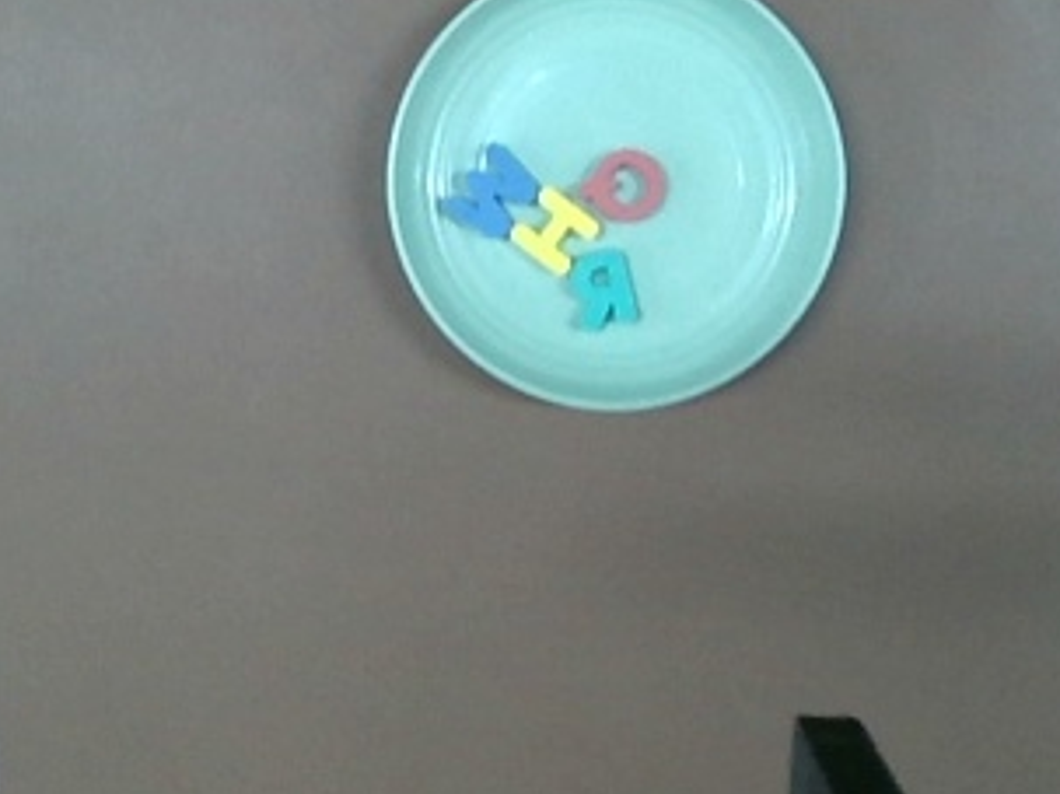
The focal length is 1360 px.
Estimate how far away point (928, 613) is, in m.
0.62
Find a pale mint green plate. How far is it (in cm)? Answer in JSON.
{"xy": [596, 54], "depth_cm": 60.8}
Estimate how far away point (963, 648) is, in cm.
62.4
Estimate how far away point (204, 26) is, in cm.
61.7
